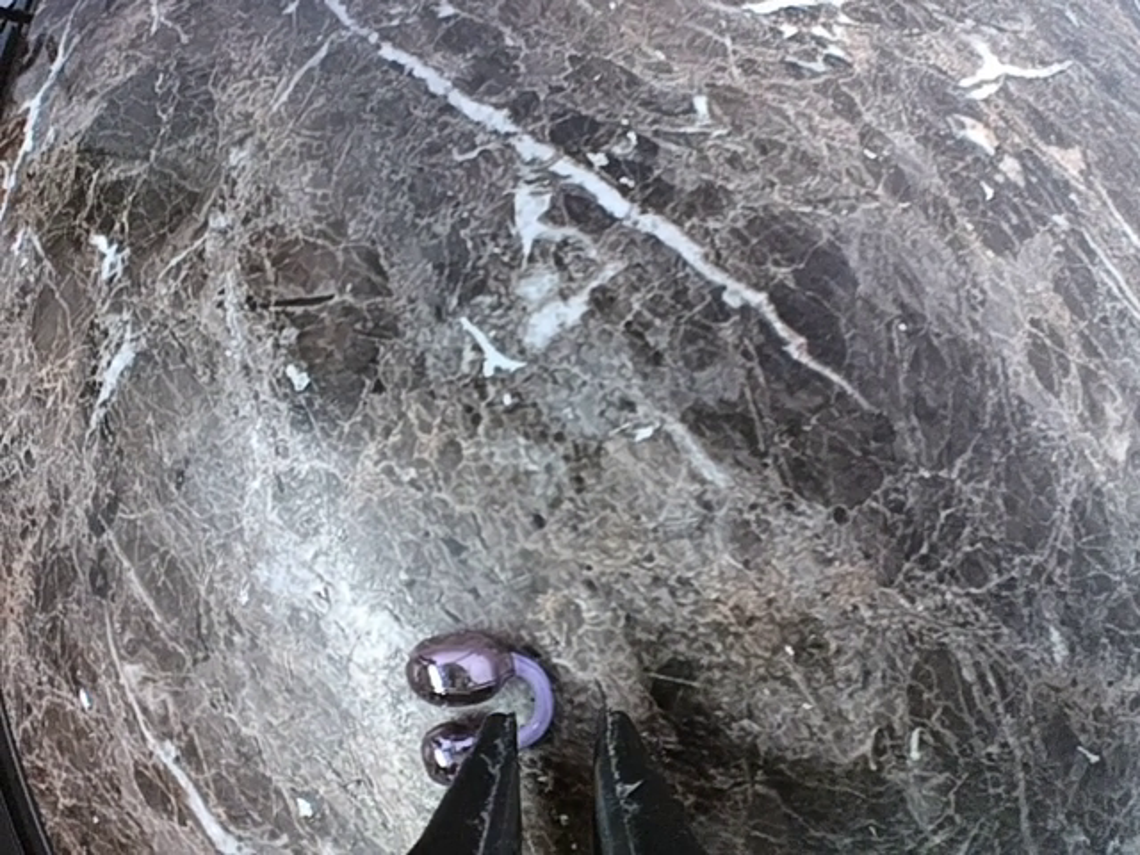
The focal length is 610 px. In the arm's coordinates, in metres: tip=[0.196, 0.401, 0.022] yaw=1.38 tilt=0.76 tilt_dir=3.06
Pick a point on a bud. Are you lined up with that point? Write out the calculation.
Bud: pixel (467, 670)
Spot straight below the gripper: (561, 726)
Gap right in the picture ~ -0.016 m
Gap up in the picture ~ 0.011 m
Picture right, in the arm's axes = (cos(yaw), sin(yaw)) = (cos(1.38), sin(1.38)) = (0.190, 0.982)
Picture up, in the arm's axes = (-sin(yaw), cos(yaw)) = (-0.982, 0.190)
Move = gap right * picture right + gap up * picture up = -0.016 * (0.190, 0.982) + 0.011 * (-0.982, 0.190) = (-0.014, -0.014) m
Goal = tip + move = (0.196, 0.401) + (-0.014, -0.014) = (0.182, 0.387) m
Distance to move = sqrt((-0.014)**2 + (-0.014)**2) = 0.01980 m
Lined up (within 0.02 m)? 0.01980 < 0.02, so yes
